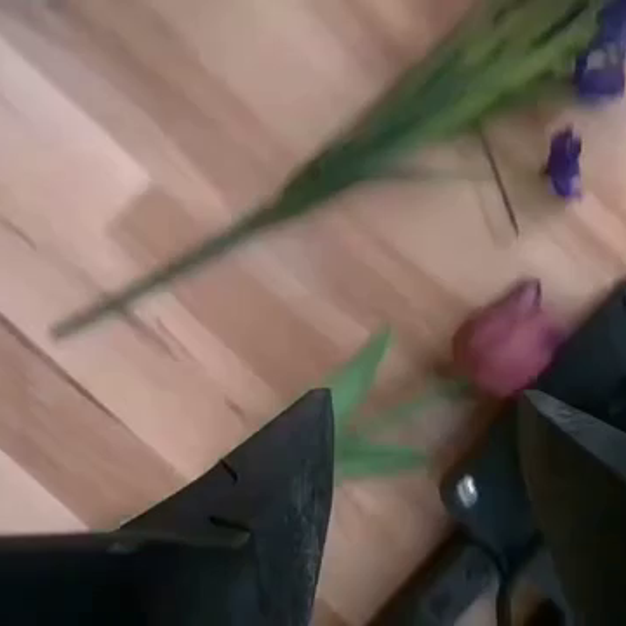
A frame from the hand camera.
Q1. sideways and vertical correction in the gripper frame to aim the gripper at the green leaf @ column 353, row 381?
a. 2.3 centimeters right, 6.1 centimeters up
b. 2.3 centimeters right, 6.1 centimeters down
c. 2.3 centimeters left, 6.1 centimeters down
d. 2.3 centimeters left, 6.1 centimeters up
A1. c

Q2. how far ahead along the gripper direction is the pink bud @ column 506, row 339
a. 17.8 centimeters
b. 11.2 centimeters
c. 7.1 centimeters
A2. b

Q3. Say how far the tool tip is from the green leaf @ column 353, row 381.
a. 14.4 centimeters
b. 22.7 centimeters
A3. a

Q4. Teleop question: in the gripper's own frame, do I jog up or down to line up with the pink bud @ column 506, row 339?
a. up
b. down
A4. b

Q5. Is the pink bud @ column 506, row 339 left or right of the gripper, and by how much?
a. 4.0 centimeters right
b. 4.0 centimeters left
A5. a

